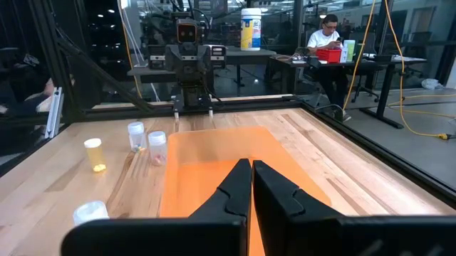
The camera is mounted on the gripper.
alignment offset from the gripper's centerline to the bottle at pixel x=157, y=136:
154 mm left, 115 mm down
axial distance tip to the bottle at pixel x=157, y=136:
316 mm
